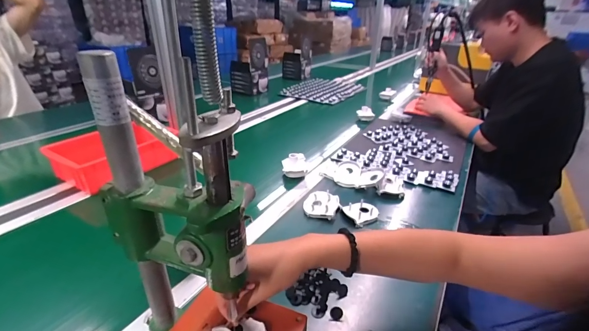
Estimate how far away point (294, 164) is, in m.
0.822
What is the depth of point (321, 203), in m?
0.681
